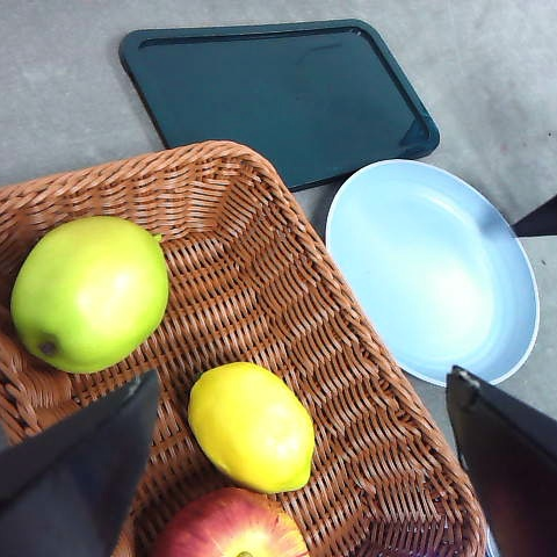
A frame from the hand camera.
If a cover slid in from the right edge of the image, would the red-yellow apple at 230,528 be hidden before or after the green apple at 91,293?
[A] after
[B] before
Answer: [B] before
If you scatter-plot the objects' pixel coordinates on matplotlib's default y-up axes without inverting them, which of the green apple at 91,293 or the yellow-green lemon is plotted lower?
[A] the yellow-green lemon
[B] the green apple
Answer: [B] the green apple
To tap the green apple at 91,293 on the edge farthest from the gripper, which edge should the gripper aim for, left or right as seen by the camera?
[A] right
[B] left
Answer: [B] left
